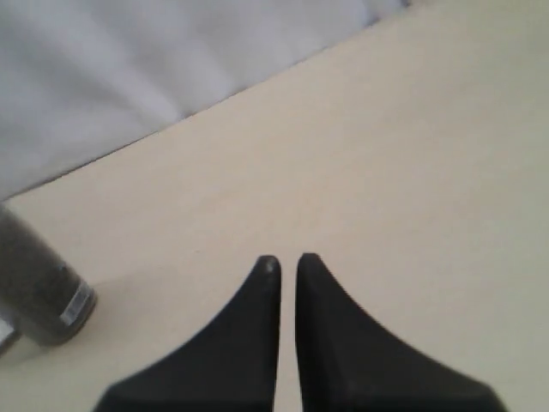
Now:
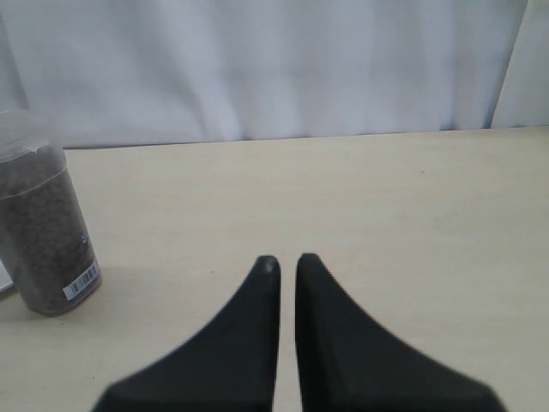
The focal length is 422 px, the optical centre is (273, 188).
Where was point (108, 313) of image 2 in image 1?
[111, 322]
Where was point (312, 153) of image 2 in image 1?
[253, 101]
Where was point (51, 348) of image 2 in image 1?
[71, 372]
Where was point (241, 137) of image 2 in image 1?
[181, 116]
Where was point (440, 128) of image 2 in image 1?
[363, 26]
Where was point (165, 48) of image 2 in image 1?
[68, 58]
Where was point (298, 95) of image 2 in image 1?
[216, 52]
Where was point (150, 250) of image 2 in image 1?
[131, 251]
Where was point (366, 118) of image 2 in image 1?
[290, 48]
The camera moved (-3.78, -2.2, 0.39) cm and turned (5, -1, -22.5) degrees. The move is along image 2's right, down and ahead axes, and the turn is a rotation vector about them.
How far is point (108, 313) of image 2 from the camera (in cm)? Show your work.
Same point in image 1: (111, 322)
Lens distortion: small
With the camera's turn undone = (111, 322) rotated by (-5, 1, 22.5) degrees = (69, 288)
Disparity in x = 69 - 108 = -39 px
Pixels from centre = 69 - 273 = -204 px
Depth = (focal length * move right - pixels from centre * move ahead) / disparity = (422 * (-3.78) - (-204) * 0.39) / (-39) = (-1595.16 - (-79.56)) / (-39) = -1515.6 / (-39) = 38.9 cm
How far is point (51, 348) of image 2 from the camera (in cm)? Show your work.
Same point in image 1: (71, 372)
Lens distortion: small
With the camera's turn undone = (71, 372) rotated by (-5, 1, 22.5) degrees = (10, 321)
Disparity in x = 10 - 51 = -41 px
Pixels from centre = 10 - 273 = -263 px
Depth = (focal length * move right - pixels from centre * move ahead) / disparity = (422 * (-3.78) - (-263) * 0.39) / (-41) = (-1595.16 - (-102.57)) / (-41) = -1492.59 / (-41) = 36.4 cm
